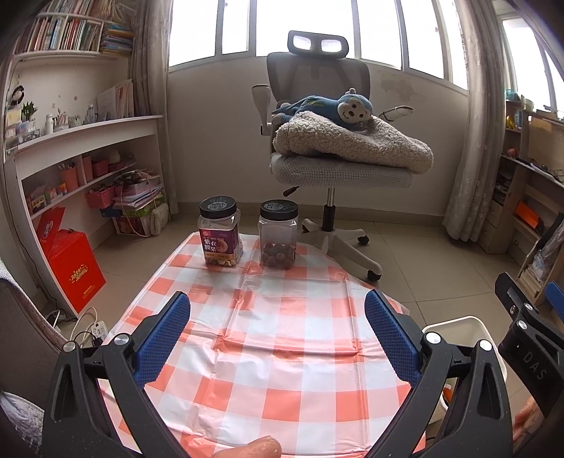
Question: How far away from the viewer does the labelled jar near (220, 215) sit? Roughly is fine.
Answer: Looking through the camera, the labelled jar near (220, 215) is about 49 cm away.

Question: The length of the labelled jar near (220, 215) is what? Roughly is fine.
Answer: The maximum extent of the labelled jar near (220, 215) is roughly 18 cm.

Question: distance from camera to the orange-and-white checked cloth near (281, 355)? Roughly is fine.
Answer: The orange-and-white checked cloth near (281, 355) lies at roughly 34 cm from the camera.

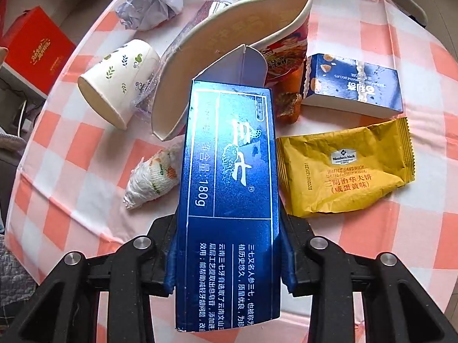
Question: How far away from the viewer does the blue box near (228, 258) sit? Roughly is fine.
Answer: Looking through the camera, the blue box near (228, 258) is about 8 cm away.

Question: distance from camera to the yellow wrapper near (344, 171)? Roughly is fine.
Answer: The yellow wrapper near (344, 171) lies at roughly 18 cm from the camera.

